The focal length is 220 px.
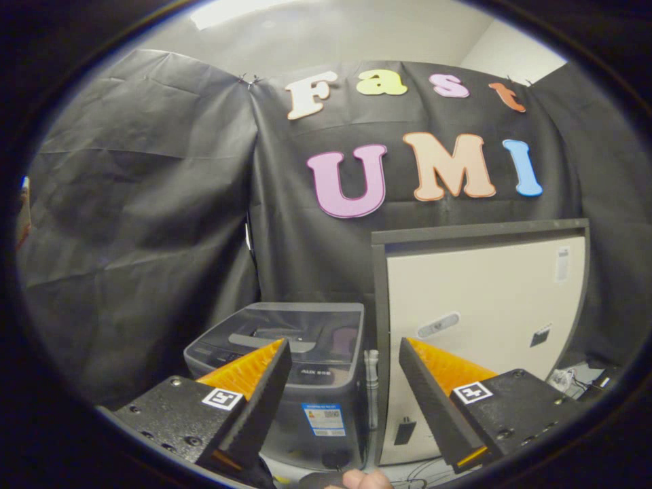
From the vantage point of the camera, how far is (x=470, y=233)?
199mm

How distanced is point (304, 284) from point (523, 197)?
3.155 ft

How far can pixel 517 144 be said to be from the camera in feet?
1.878

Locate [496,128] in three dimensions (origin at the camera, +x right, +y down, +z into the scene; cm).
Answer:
(68.9, -57.9, 59.1)

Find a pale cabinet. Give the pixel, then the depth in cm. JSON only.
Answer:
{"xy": [484, 299], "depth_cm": 20.0}

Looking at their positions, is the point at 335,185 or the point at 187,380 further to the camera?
the point at 335,185

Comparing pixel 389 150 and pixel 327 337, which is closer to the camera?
pixel 327 337

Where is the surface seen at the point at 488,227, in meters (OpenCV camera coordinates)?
(0.173, -0.024, 0.192)

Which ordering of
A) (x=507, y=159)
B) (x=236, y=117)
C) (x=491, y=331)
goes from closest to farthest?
(x=491, y=331)
(x=507, y=159)
(x=236, y=117)

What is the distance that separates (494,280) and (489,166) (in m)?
0.703

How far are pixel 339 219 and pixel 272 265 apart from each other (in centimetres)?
31.2

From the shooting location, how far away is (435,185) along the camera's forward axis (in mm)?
666

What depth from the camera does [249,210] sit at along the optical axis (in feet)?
2.630

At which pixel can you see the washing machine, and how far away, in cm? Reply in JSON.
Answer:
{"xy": [327, 385], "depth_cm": 26.1}

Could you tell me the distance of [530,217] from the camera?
0.587 m

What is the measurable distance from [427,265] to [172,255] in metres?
0.633

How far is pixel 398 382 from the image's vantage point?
221 millimetres

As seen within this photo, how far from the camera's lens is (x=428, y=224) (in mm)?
702

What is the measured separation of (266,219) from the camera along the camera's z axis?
79.8 cm
